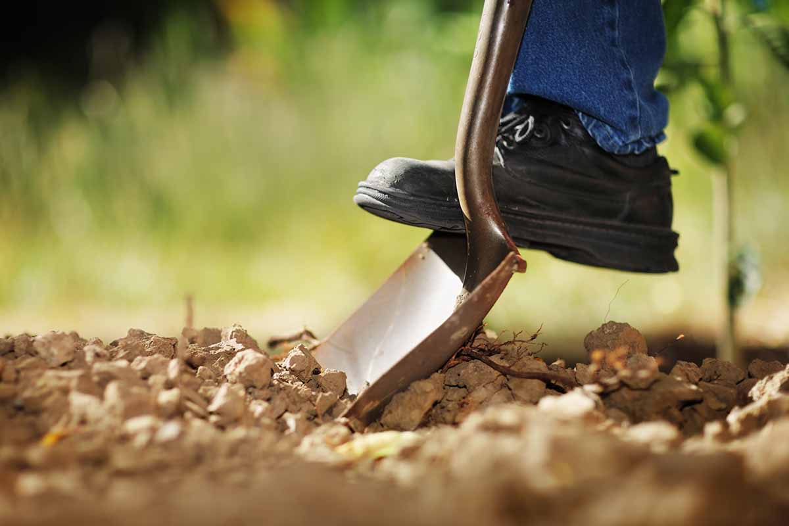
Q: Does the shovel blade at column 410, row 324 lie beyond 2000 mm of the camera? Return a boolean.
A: false
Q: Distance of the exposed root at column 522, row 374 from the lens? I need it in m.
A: 0.883 m
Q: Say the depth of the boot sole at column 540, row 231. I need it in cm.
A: 98.7 cm
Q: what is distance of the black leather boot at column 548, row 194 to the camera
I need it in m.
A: 0.987 m
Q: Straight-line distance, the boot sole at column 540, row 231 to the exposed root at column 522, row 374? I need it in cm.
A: 16.2 cm
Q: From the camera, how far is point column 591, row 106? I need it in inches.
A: 38.5 in
